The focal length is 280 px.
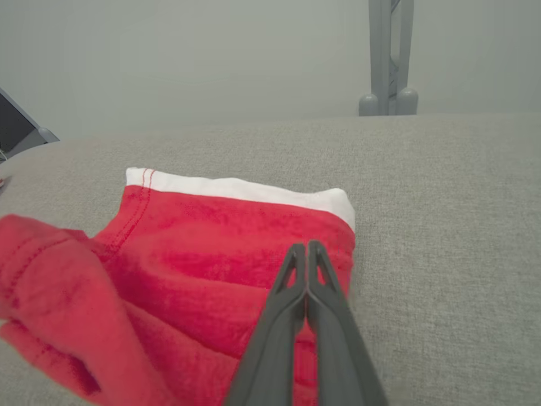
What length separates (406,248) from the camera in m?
0.169

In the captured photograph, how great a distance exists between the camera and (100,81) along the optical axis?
71.5 cm

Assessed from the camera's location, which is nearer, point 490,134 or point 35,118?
point 490,134

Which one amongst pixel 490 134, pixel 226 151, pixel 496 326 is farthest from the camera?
pixel 226 151

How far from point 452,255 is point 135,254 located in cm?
18.5

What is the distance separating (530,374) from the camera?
0.108m

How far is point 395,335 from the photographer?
0.137 meters

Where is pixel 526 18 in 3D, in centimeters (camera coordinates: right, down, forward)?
(38.3, -28.1, 38.0)

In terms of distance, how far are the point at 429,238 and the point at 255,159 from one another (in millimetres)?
178

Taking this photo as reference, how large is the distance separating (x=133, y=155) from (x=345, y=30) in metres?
0.393

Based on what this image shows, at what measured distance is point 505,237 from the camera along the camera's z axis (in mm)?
155

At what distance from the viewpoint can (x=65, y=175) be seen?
0.375 m

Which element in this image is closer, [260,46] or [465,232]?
[465,232]

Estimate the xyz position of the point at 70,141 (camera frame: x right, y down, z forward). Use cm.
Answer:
(-32.1, -9.7, 48.4)

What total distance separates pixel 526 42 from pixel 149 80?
0.728m

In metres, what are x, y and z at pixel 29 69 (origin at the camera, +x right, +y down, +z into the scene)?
(-0.592, -0.328, 0.744)

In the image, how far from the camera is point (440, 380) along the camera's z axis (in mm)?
118

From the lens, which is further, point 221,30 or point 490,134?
point 221,30

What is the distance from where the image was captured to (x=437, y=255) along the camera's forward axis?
0.160 metres

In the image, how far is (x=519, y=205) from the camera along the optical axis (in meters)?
0.167

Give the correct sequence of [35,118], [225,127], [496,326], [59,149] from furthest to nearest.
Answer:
[35,118]
[59,149]
[225,127]
[496,326]

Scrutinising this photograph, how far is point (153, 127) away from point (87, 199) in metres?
0.518

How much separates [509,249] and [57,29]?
33.84 inches
